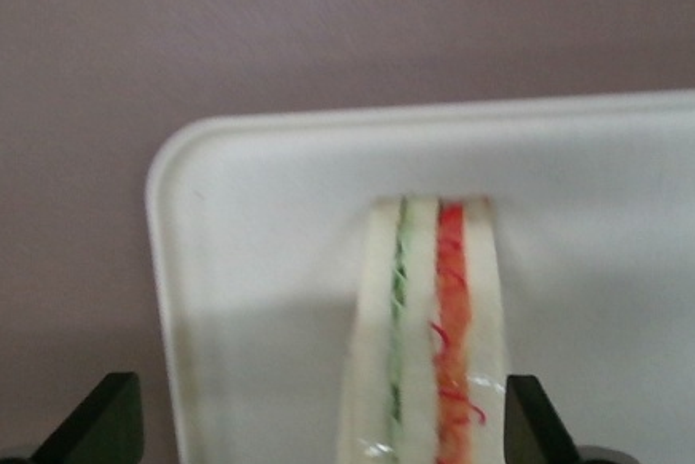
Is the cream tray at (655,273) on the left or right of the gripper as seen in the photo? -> right
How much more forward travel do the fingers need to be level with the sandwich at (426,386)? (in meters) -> 0.021 meters
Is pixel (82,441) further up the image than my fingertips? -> no
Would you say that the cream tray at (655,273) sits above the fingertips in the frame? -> yes
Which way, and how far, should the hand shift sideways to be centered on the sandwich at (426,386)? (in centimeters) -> 2.8 centimeters right
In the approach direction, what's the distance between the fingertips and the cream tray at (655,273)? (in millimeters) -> 96 millimeters
